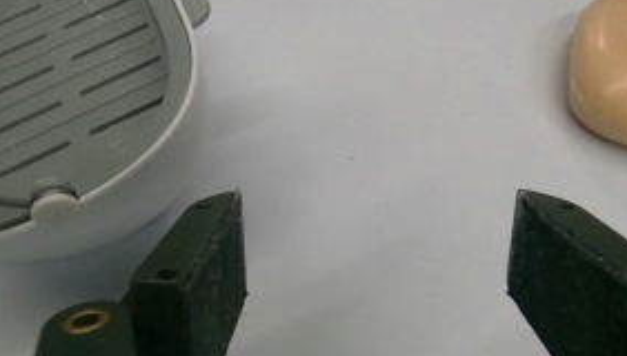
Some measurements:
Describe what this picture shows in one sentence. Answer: Two dark gripper fingers reach over a plain whitish surface, with a round, light grey container with a slotted top at the upper left and part of a smooth, peach-coloured object at the upper right.
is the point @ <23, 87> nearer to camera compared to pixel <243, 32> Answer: Yes
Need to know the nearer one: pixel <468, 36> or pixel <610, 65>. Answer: pixel <610, 65>
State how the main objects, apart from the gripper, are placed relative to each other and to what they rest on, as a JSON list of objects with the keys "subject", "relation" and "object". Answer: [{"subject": "round grey container", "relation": "on", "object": "whitish surface"}, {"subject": "peach-coloured object", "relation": "on", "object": "whitish surface"}, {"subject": "round grey container", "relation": "left of", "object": "peach-coloured object"}]
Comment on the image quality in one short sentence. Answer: The image is a bit soft and grainy, but the main shapes are clear.
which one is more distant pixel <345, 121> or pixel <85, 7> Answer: pixel <345, 121>
